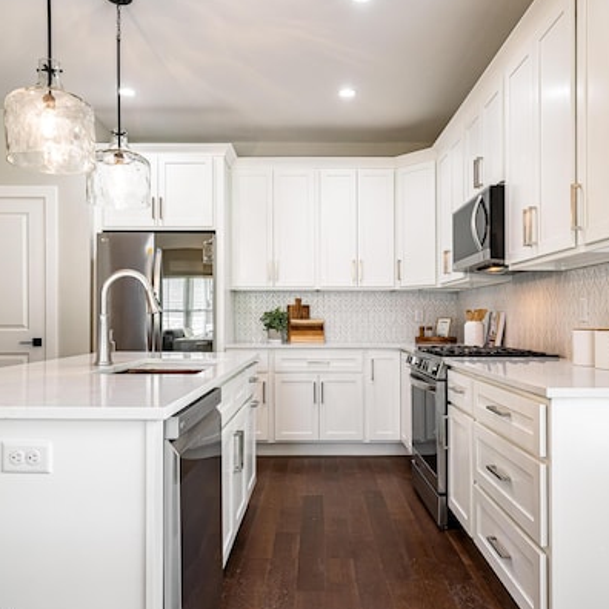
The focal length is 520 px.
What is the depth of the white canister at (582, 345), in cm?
229.5
